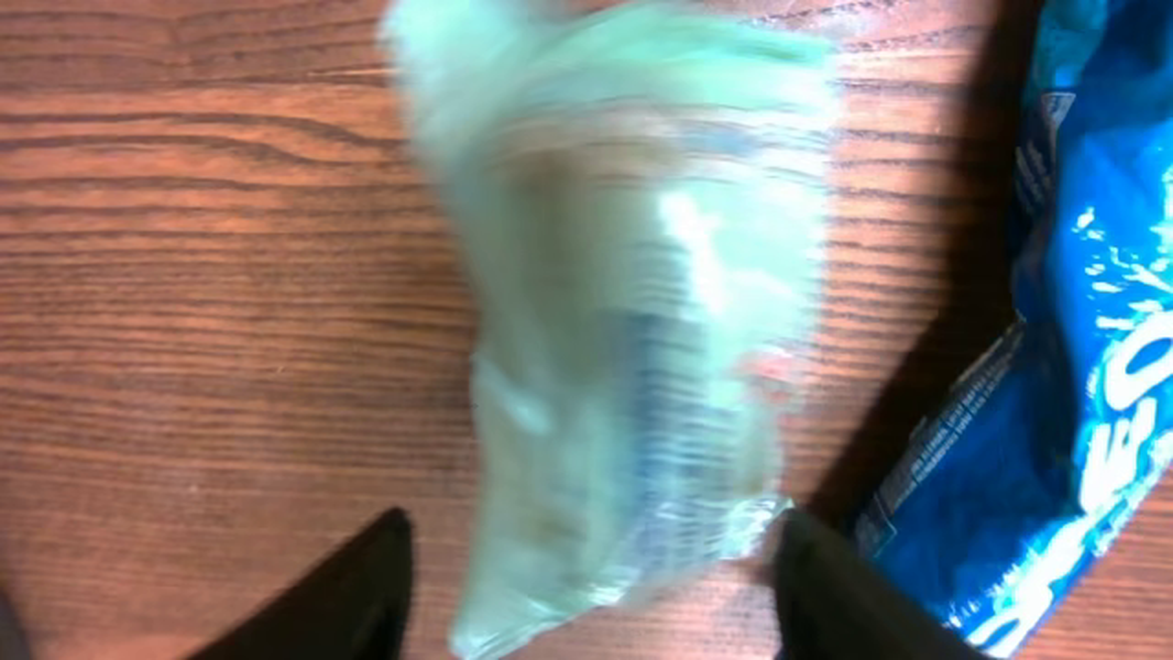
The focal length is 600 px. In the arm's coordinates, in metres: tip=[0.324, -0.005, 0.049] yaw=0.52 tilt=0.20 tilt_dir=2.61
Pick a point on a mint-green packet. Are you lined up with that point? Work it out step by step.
Mint-green packet: at (620, 127)
Where the gripper would land: (603, 426)
Offset right in the picture ≈ 0.003 m
Offset up in the picture ≈ 0.065 m
Picture right, in the arm's axes = (cos(yaw), sin(yaw)) = (cos(0.52), sin(0.52)) = (0.868, 0.497)
Picture up, in the arm's axes = (-sin(yaw), cos(yaw)) = (-0.497, 0.868)
Move = offset right × picture right + offset up × picture up = 0.003 × (0.868, 0.497) + 0.065 × (-0.497, 0.868) = (-0.030, 0.058) m
New position = tip + move = (0.324, -0.005) + (-0.030, 0.058) = (0.294, 0.053) m
Length of the move = √((-0.030)² + 0.058²) = 0.065 m
Lined up (within 0.02 m)? 0.065 ≥ 0.02, so no
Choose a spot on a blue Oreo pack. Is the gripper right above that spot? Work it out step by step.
Blue Oreo pack: at (1023, 477)
Where the gripper would land: (603, 426)
Offset right in the picture ≈ 0.074 m
Offset up in the picture ≈ 0.007 m, ignoring height (the point only appears below the landing spot because of the viewpoint)
Picture right, in the arm's axes = (cos(yaw), sin(yaw)) = (cos(0.52), sin(0.52)) = (0.868, 0.497)
Picture up, in the arm's axes = (-sin(yaw), cos(yaw)) = (-0.497, 0.868)
Move = offset right × picture right + offset up × picture up = 0.074 × (0.868, 0.497) + 0.007 × (-0.497, 0.868) = (0.061, 0.043) m
New position = tip + move = (0.324, -0.005) + (0.061, 0.043) = (0.385, 0.038) m
Length of the move = √(0.061² + 0.043²) = 0.075 m
Lined up (within 0.02 m)? 0.075 ≥ 0.02, so no
